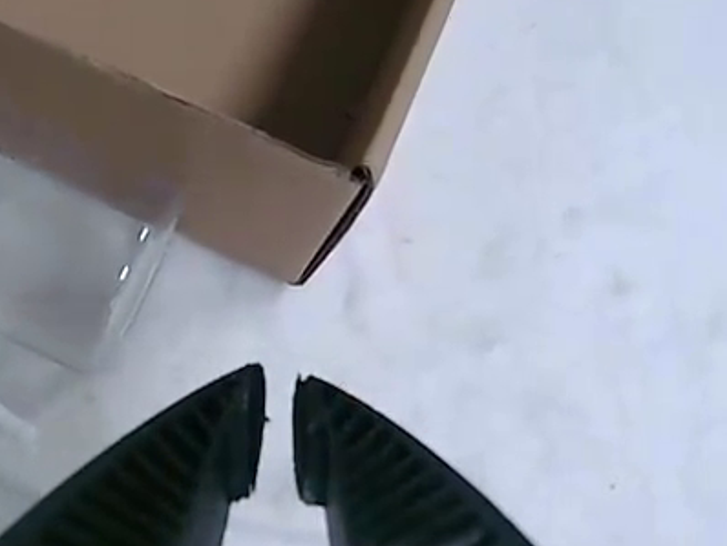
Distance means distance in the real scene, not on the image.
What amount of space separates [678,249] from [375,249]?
0.314 feet

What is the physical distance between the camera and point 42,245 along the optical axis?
18.5 cm

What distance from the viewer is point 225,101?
0.703ft

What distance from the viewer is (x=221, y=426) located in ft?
0.394

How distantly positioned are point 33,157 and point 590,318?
5.89 inches

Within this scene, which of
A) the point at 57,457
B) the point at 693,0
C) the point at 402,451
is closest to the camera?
the point at 402,451

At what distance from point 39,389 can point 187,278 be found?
0.137 feet

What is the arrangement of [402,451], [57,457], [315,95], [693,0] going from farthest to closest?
[693,0], [315,95], [57,457], [402,451]

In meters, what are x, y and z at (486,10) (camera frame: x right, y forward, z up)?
(0.038, 0.259, 0.082)

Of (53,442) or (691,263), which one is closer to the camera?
(53,442)

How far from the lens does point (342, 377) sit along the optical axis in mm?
197

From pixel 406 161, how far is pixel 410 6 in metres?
0.045

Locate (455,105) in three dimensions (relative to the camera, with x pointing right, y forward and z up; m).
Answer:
(0.027, 0.241, 0.049)

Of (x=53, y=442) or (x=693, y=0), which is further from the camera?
(x=693, y=0)

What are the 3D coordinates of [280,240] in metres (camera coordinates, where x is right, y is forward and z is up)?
(-0.018, 0.181, 0.007)

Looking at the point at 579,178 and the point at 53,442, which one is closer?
the point at 53,442

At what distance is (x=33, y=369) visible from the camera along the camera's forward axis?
6.86 inches

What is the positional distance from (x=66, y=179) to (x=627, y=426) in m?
0.154

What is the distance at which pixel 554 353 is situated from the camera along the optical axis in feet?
0.720

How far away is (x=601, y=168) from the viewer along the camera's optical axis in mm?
250

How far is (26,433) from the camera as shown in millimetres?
169

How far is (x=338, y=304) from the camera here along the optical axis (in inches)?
8.04

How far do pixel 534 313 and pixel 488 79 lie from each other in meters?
0.074
